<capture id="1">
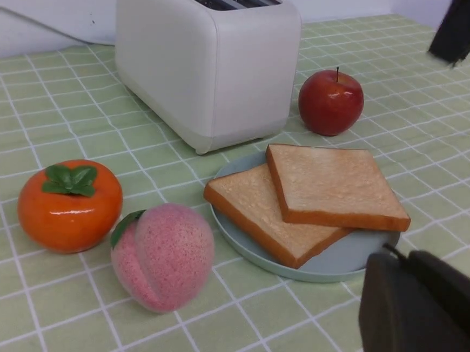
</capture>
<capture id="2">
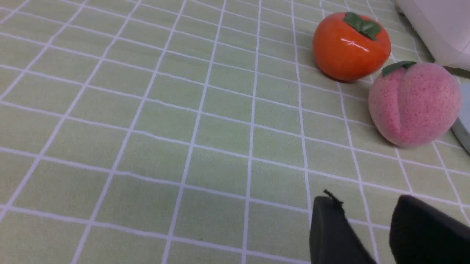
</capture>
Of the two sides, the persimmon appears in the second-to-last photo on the left.
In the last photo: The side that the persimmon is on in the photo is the right.
